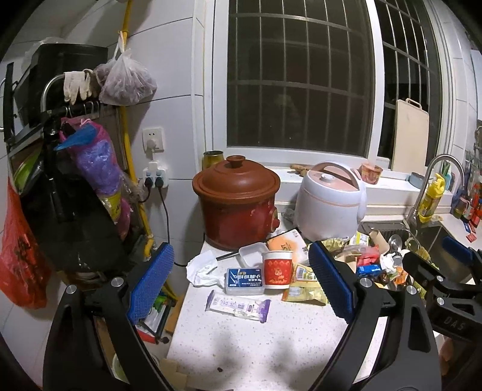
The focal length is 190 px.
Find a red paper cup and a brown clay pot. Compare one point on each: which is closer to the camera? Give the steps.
Red paper cup: at (276, 269), depth ≈ 36.1 cm
Brown clay pot: at (236, 204), depth ≈ 41.9 cm
Depths: 36.1 < 41.9
Closer: red paper cup
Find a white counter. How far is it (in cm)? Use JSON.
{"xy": [241, 340], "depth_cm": 27.5}
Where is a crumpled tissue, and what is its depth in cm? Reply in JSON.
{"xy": [201, 268], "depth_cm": 41.1}
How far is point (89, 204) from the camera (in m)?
0.32
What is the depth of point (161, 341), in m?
0.79
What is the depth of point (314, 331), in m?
0.28
